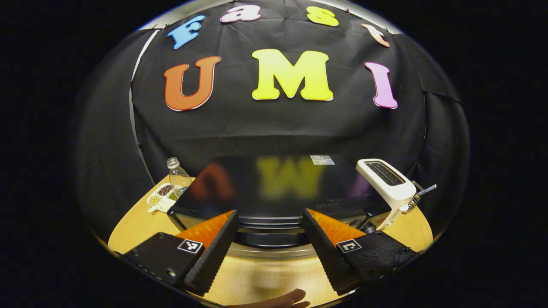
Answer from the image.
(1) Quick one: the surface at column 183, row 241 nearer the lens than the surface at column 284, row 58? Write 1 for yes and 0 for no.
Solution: 1
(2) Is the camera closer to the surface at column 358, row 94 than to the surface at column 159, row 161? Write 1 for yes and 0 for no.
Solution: 1
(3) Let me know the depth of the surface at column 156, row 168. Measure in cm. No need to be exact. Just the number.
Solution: 59
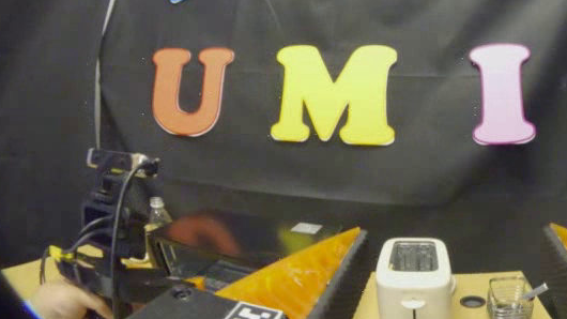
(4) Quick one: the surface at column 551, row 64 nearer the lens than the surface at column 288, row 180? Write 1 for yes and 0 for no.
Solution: 1
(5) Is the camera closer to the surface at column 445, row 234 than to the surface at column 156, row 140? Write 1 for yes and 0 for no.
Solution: 1
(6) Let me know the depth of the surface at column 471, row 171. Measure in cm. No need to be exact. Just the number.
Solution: 79
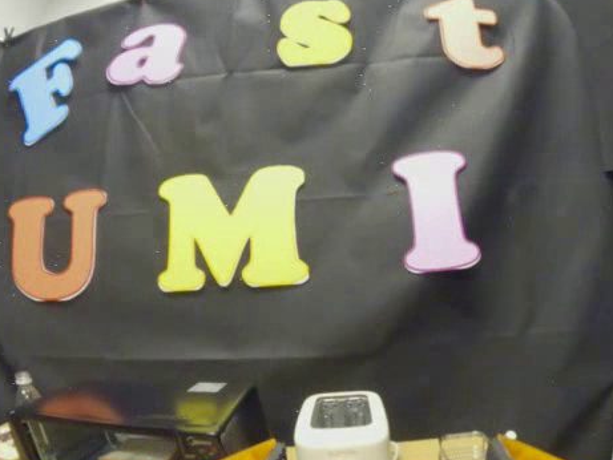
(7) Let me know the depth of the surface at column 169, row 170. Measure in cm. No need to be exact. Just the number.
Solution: 99
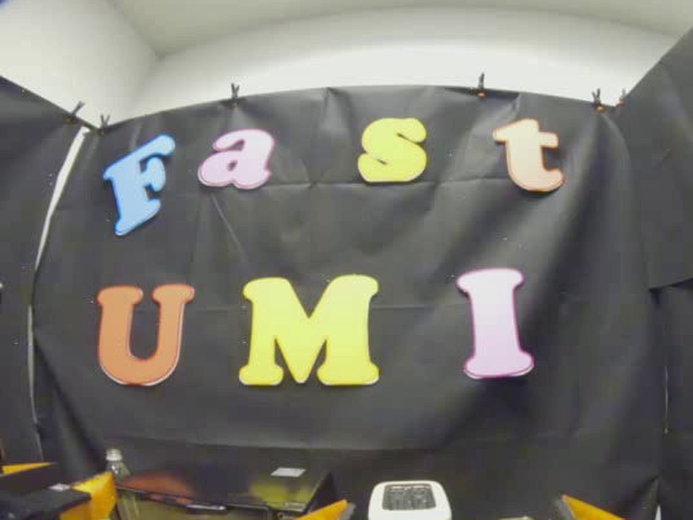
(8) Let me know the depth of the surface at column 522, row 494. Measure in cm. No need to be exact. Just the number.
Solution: 78
